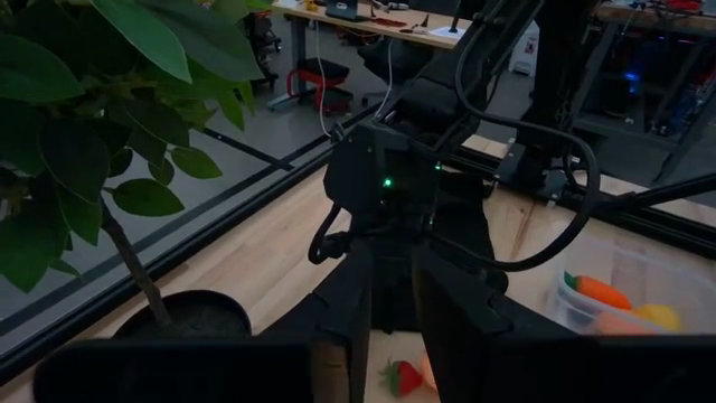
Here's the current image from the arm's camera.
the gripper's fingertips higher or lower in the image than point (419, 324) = Higher.
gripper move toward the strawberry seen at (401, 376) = Right 34 mm; down 257 mm; forward 212 mm.
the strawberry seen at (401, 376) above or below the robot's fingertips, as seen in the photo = Below.
